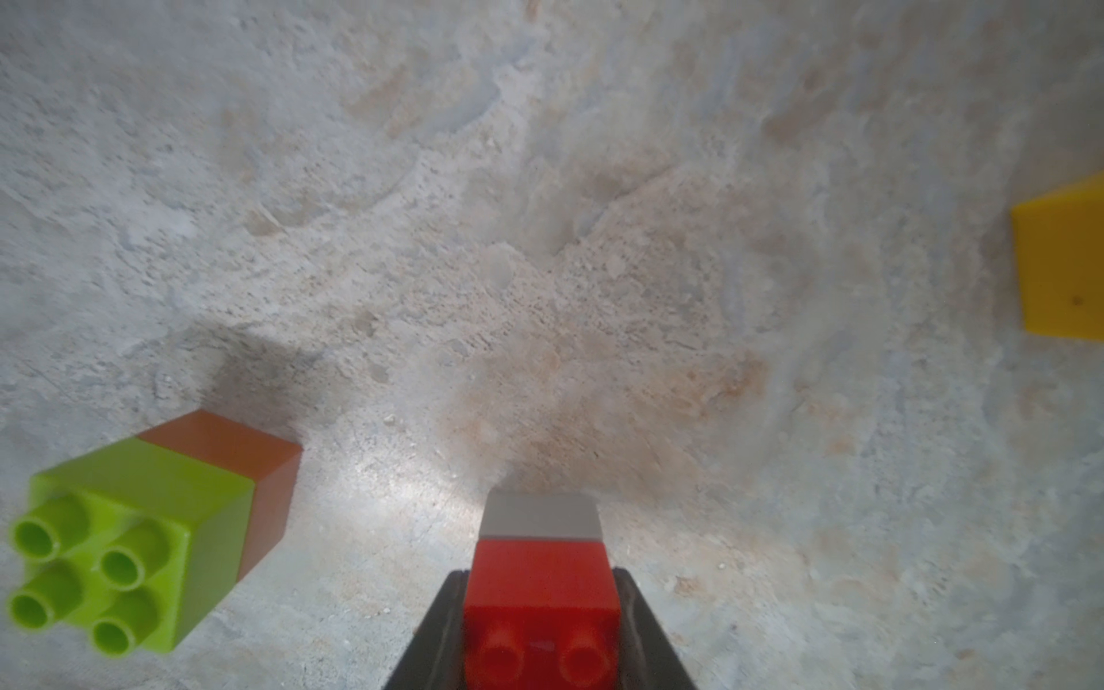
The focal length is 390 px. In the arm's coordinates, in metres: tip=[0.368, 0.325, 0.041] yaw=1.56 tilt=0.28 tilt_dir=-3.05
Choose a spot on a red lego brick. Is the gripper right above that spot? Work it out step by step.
Red lego brick: at (540, 596)
Where the gripper would land: (537, 587)
Gap right in the picture ≈ 0.001 m
Gap up in the picture ≈ 0.013 m, after correcting for the viewing angle (in raw pixels, the point is below the landing spot)
Picture right, in the arm's axes = (cos(yaw), sin(yaw)) = (cos(1.56), sin(1.56)) = (0.011, 1.000)
Picture up, in the arm's axes = (-sin(yaw), cos(yaw)) = (-1.000, 0.011)
Move = gap right × picture right + gap up × picture up = 0.001 × (0.011, 1.000) + 0.013 × (-1.000, 0.011) = (-0.013, 0.001) m
New position = tip + move = (0.368, 0.325) + (-0.013, 0.001) = (0.355, 0.326) m
Length of the move = √((-0.013)² + 0.001²) = 0.013 m
Lined up (within 0.02 m)? 0.013 < 0.02, so yes
